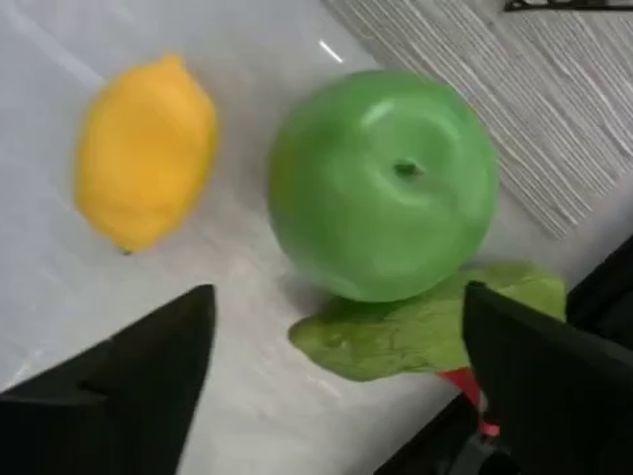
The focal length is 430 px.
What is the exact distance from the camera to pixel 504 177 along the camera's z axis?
0.197m

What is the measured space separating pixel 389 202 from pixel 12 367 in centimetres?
18.8

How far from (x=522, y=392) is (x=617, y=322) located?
0.168m

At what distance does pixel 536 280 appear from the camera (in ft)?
0.631

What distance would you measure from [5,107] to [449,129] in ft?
0.533

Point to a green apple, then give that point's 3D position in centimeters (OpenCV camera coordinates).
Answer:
(383, 185), at (1.9, -1.5, 12.4)

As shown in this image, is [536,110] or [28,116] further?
[536,110]

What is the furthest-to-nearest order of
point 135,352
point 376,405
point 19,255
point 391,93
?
point 376,405 > point 19,255 > point 391,93 > point 135,352

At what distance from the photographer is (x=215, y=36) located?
16.3 cm

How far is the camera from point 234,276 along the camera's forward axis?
19.4 centimetres

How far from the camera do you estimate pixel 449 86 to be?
18.1 cm

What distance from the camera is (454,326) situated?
0.178 metres

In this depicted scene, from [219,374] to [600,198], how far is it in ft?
0.664

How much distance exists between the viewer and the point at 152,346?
7.2cm

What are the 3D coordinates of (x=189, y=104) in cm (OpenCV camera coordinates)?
(-4.2, -4.4, 14.0)

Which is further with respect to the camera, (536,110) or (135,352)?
(536,110)

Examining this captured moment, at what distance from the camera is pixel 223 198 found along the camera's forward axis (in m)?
0.182

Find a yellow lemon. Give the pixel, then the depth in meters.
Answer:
(145,151), 0.136 meters

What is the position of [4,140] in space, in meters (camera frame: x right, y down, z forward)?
(-0.122, -0.038, 0.163)
